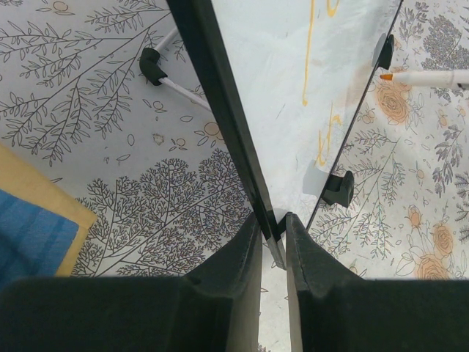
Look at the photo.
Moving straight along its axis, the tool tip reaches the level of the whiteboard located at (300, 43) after 0.9 centimeters.
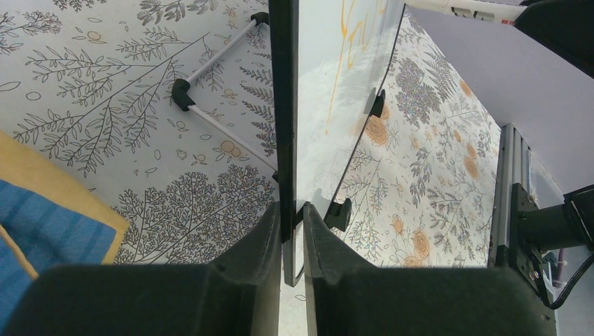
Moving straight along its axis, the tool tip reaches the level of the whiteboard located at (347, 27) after 3.7 centimeters.
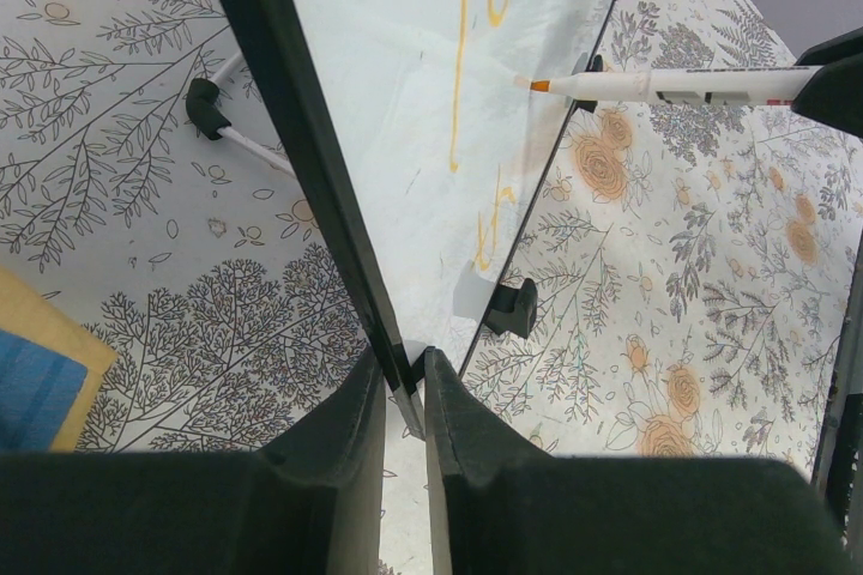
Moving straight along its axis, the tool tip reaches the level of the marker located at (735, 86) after 5.7 centimeters.
